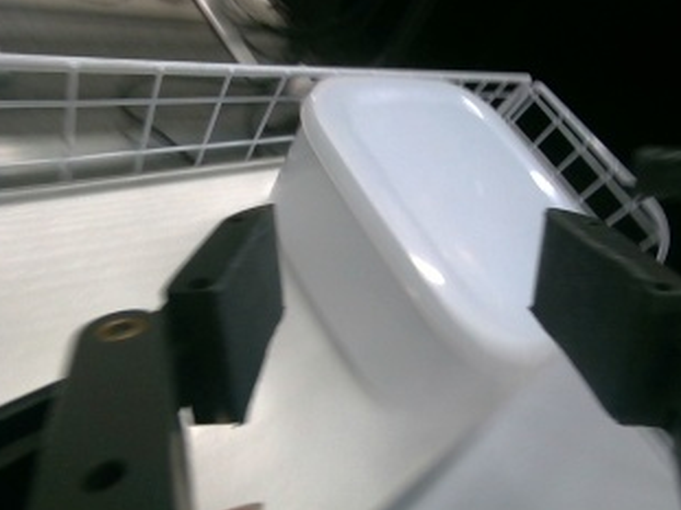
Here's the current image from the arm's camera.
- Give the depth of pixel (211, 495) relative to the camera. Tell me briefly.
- Roughly 30.8 cm.
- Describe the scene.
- A white, rounded rectangular box with a shiny top sits on a pale surface between two dark gripper fingers. A white wire rack or basket edge runs behind it. The background is dark on the right, with greyish, metallic-looking surfaces at the upper left.
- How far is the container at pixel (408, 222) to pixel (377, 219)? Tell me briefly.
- approx 2.2 cm
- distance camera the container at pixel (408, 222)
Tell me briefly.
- I'd estimate 32.7 cm.
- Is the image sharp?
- No, it looks soft and somewhat blurry, especially in the foreground.
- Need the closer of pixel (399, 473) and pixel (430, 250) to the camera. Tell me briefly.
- Pixel (430, 250) is closest.
